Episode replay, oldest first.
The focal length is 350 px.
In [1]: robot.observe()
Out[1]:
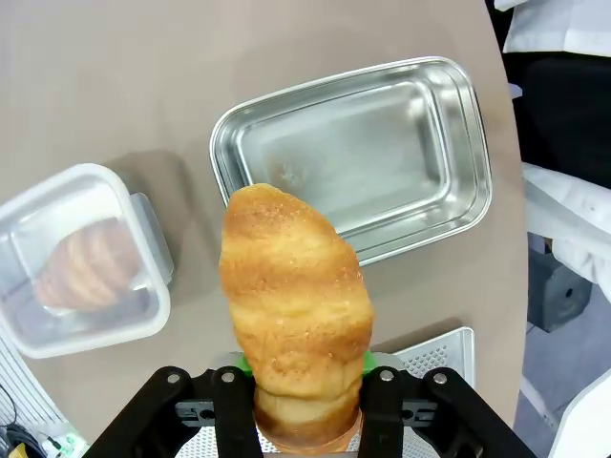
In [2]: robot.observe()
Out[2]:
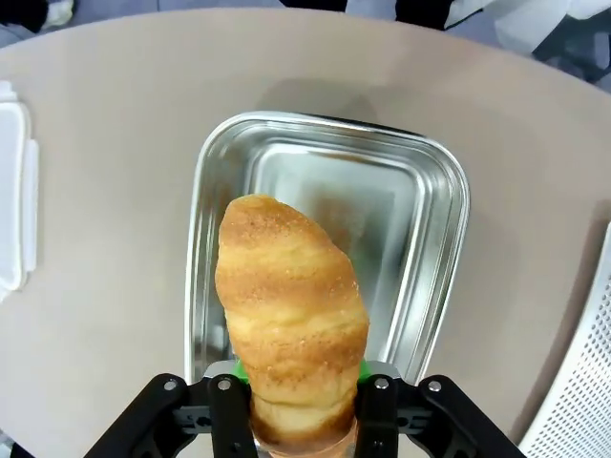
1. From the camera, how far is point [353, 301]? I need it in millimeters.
102 millimetres.
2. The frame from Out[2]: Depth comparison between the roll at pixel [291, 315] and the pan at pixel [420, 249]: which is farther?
The pan.
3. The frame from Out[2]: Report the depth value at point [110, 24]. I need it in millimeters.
200 millimetres.
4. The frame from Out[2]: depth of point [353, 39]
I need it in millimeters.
181 millimetres.
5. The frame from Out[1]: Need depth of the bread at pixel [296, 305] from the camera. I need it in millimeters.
96 millimetres.
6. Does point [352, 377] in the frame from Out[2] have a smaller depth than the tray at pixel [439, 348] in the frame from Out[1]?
Yes.
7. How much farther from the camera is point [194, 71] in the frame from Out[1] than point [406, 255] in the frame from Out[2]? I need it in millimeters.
37 millimetres.
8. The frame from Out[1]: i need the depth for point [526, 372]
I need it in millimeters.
1604 millimetres.
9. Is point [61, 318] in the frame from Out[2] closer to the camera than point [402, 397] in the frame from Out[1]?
No.
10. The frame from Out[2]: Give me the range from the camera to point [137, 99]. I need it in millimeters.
209 millimetres.
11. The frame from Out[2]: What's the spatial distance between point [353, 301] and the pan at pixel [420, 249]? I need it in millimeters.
105 millimetres.
